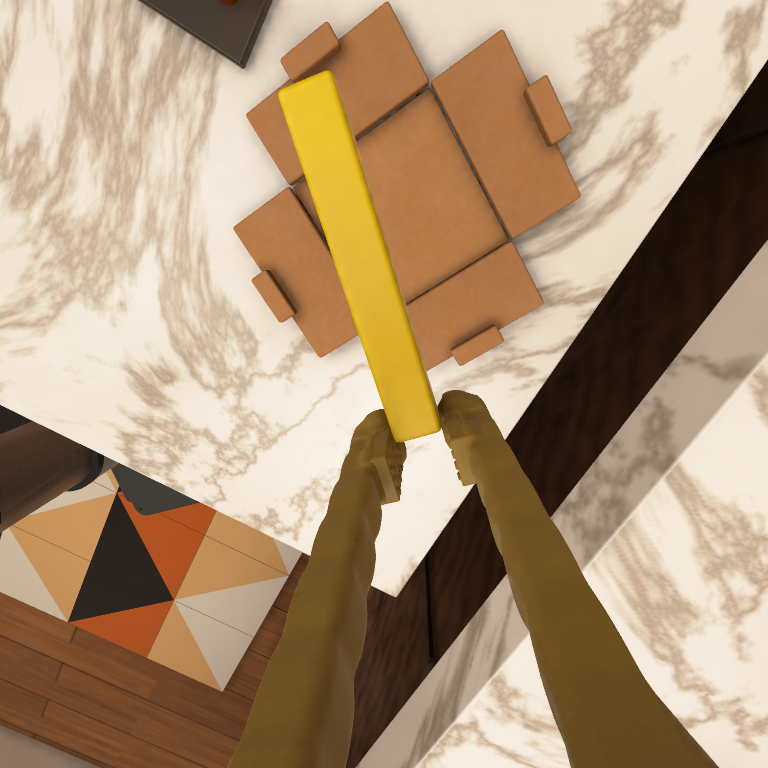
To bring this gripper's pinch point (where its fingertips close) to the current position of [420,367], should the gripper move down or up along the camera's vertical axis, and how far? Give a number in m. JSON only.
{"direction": "up", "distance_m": 0.025}

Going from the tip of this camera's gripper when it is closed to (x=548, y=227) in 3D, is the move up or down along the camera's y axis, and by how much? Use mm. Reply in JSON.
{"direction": "up", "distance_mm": 128}

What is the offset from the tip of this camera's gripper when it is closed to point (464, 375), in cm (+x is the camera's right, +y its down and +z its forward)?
(4.6, -2.6, 14.5)

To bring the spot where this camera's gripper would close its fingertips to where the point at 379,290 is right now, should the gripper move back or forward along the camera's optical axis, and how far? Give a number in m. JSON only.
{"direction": "back", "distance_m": 0.036}

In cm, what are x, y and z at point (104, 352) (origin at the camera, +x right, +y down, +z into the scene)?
(-22.6, -2.5, 33.0)

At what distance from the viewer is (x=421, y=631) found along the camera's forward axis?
1.732 feet

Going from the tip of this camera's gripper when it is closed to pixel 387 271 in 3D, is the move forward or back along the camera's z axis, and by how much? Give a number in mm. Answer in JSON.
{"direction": "back", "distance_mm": 38}

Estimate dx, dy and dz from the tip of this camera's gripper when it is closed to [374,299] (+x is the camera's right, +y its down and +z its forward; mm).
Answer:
(-19, -48, -35)

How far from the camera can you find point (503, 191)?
0.268 metres

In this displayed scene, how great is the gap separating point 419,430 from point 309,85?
0.114 m

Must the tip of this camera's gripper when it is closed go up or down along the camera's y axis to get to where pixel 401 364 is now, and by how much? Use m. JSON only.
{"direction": "up", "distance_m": 0.026}

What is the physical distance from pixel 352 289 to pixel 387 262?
0.014m

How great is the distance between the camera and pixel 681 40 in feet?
0.816

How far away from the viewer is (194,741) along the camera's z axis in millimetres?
1729

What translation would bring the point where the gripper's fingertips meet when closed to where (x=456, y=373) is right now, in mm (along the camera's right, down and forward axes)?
(40, -28, 144)

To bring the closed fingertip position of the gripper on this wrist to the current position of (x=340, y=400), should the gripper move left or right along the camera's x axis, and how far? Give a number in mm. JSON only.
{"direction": "left", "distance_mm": 51}

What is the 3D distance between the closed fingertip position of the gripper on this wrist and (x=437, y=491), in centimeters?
19.1

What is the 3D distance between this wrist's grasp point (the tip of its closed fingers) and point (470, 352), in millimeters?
133

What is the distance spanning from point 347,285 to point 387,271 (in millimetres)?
14

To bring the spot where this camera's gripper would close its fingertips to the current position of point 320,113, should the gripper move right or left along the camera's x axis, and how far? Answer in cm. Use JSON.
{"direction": "left", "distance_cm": 3.5}
